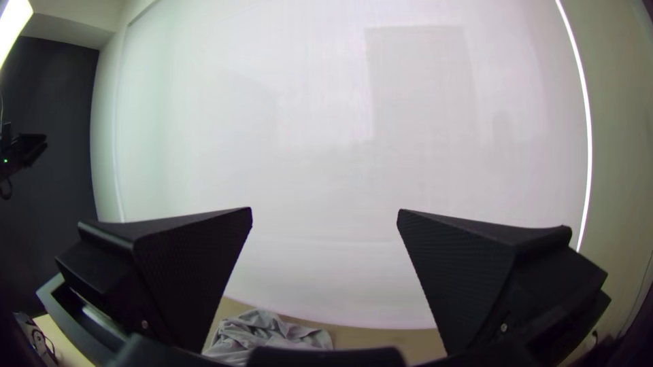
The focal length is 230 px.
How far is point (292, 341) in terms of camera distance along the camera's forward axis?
16.79 inches

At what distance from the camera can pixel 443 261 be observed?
0.223ft

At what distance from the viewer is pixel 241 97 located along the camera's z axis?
0.583 meters

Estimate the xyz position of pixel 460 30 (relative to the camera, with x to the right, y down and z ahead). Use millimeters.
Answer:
(320, -296, 430)

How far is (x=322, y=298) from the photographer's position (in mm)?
529

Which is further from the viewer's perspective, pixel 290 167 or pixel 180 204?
pixel 180 204

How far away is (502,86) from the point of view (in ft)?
1.343

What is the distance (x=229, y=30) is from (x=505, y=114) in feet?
2.565

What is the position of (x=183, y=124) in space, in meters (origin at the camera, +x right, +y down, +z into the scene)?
(-0.456, -0.098, 0.648)

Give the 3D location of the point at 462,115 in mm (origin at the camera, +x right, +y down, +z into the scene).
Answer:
(298, -85, 440)

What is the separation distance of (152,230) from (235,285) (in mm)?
714

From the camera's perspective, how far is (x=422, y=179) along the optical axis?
0.468m

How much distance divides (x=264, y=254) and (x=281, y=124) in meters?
0.345

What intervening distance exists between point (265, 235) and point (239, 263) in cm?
14.6

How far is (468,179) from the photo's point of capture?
17.28 inches

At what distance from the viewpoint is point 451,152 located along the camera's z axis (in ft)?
1.475

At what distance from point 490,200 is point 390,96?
1.088 ft

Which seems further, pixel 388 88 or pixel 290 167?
pixel 290 167

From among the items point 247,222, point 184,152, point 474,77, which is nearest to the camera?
point 247,222

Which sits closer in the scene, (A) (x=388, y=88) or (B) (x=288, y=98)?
(A) (x=388, y=88)

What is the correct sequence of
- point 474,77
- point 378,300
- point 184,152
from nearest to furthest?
point 474,77 < point 378,300 < point 184,152

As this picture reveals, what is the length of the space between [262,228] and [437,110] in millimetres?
509

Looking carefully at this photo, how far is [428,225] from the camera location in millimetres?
79
